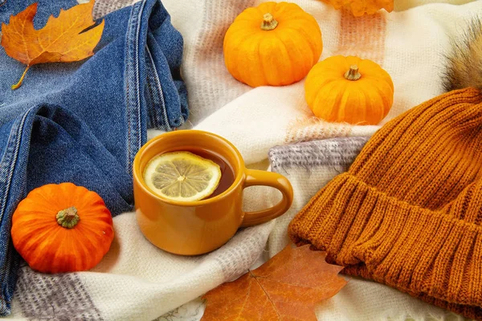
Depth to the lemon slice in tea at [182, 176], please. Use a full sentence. The camera's distance to the lemon slice in tea at [182, 176] comes out to 0.658 metres.
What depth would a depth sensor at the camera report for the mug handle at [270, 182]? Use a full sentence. The mug handle at [270, 182] sits 0.659 metres from the camera.
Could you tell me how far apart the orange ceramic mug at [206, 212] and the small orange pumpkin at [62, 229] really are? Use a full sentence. As the crow flies, the orange ceramic mug at [206, 212] to the small orange pumpkin at [62, 229] is 0.107 metres.
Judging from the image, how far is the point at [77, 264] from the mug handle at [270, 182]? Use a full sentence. Taking depth into account, the point at [77, 264] and the mug handle at [270, 182] are 0.157 metres apart.
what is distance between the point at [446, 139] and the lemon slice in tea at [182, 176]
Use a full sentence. Taking depth into account, the point at [446, 139] and the lemon slice in tea at [182, 176] are 0.233 metres apart.
